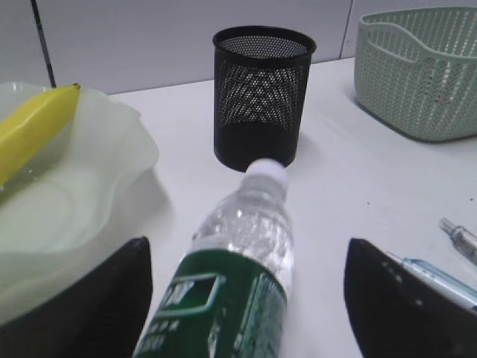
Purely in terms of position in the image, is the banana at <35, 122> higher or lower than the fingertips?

Higher.

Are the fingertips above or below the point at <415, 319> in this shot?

Above.

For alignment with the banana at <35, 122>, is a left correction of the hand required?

Yes.

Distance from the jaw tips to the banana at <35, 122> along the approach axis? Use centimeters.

17.1

